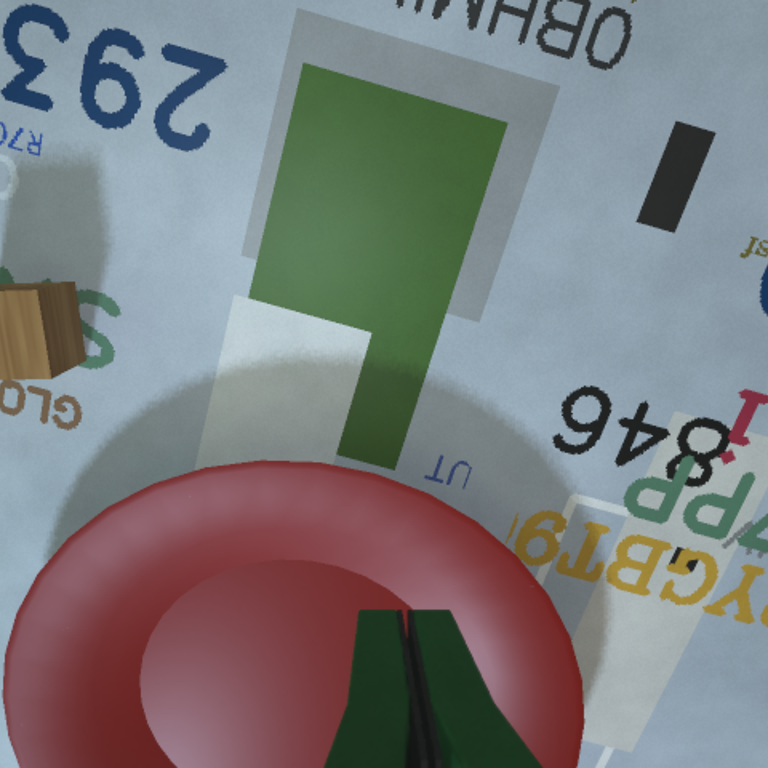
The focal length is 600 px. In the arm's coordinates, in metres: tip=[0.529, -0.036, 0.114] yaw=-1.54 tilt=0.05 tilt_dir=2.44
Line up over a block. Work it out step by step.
Block: pixel (18, 330)
Going straight down, the gripper lands at: (378, 413)
Error right in the picture ≈ -0.113 m
Error up in the picture ≈ 0.035 m
Picture right, in the arm's axes = (cos(yaw), sin(yaw)) = (cos(-1.54), sin(-1.54)) = (0.031, -1.000)
Picture up, in the arm's axes = (-sin(yaw), cos(yaw)) = (1.000, 0.031)
Move = error right · picture right + error up · picture up = -0.113 · (0.031, -1.000) + 0.035 · (1.000, 0.031) = (0.031, 0.114) m
New position = tip + move = (0.529, -0.036) + (0.031, 0.114) = (0.560, 0.078) m
Distance to move = √(0.031² + 0.114²) = 0.118 m
Lined up to begin with (within 0.02 m)? 0.118 ≥ 0.02, so no
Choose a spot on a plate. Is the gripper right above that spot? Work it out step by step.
Plate: pixel (264, 621)
Going straight down, the gripper lands at: (378, 413)
Error right in the picture ≈ -0.044 m
Error up in the picture ≈ -0.085 m
Picture right, in the arm's axes = (cos(yaw), sin(yaw)) = (cos(-1.54), sin(-1.54)) = (0.031, -1.000)
Picture up, in the arm's axes = (-sin(yaw), cos(yaw)) = (1.000, 0.031)
Move = error right · picture right + error up · picture up = -0.044 · (0.031, -1.000) + (-0.085) · (1.000, 0.031) = (-0.086, 0.041) m
New position = tip + move = (0.529, -0.036) + (-0.086, 0.041) = (0.443, 0.005) m
Distance to move = √((-0.086)² + 0.041²) = 0.095 m
Lined up (within 0.02 m)? 0.095 ≥ 0.02, so no
